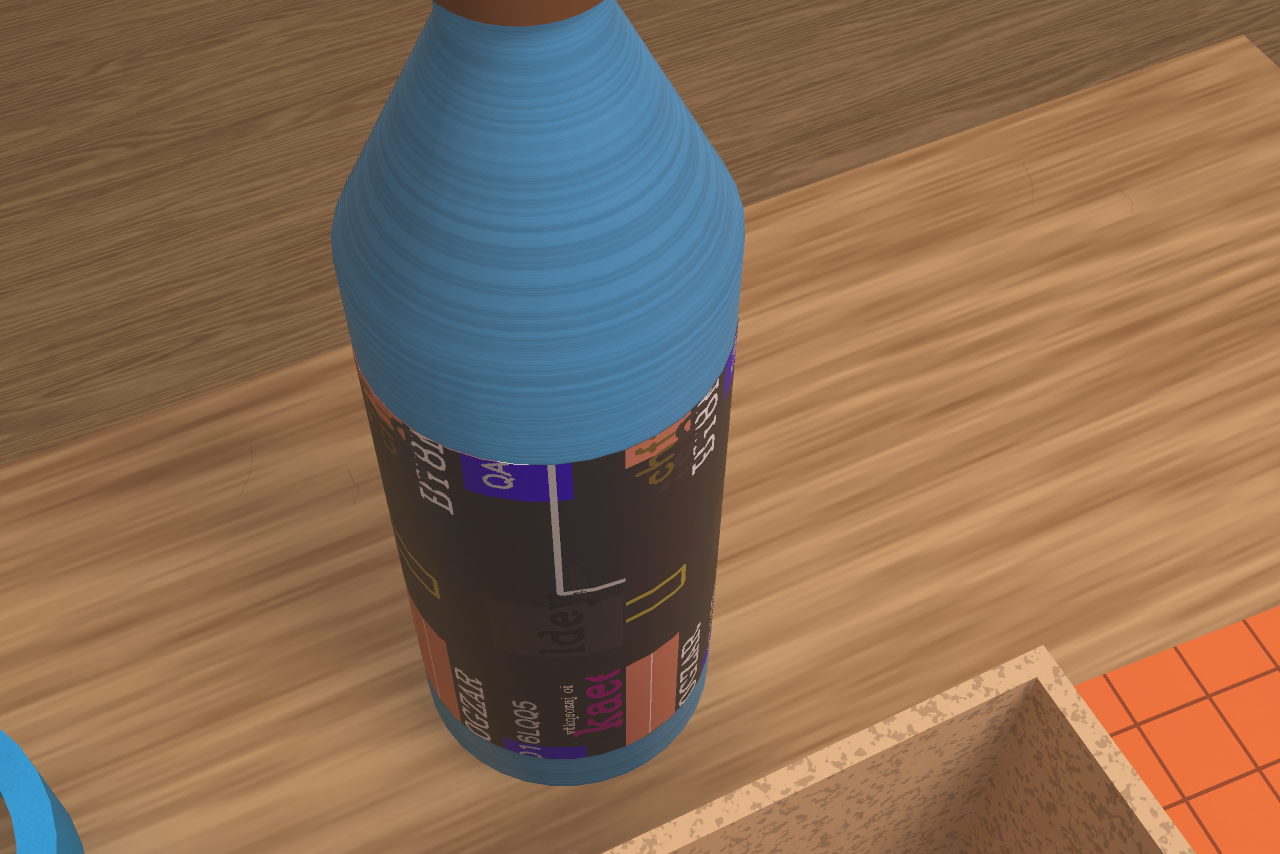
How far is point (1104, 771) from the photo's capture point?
0.751 feet

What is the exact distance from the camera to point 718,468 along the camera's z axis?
0.953 ft

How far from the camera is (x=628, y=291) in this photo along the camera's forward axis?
0.761ft

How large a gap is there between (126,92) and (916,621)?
5.233ft

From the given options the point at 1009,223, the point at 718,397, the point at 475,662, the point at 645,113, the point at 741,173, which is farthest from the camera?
the point at 741,173

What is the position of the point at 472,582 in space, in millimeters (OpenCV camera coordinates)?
(-31, 29, 287)

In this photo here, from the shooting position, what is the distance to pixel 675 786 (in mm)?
355

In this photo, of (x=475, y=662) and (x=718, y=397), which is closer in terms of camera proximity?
(x=718, y=397)

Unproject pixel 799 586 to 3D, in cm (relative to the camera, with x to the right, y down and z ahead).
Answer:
(4.0, 4.0, 38.7)

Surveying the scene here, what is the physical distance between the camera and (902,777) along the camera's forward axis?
24.5 centimetres

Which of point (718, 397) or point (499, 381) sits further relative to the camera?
point (718, 397)

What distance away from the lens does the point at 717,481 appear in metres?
0.294

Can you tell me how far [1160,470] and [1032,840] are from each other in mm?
174

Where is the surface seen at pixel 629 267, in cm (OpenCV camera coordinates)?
(-0.2, -2.4, 23.0)

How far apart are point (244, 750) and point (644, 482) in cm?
14.9

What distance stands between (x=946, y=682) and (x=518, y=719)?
0.356 feet

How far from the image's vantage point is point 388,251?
235 millimetres

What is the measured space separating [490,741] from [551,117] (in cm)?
17.3

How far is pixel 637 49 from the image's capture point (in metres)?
0.226

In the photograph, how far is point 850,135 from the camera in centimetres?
173.3

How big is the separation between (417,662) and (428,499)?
0.113 meters

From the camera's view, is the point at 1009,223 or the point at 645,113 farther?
the point at 1009,223

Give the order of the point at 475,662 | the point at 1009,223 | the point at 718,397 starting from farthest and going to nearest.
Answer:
the point at 1009,223 > the point at 475,662 > the point at 718,397
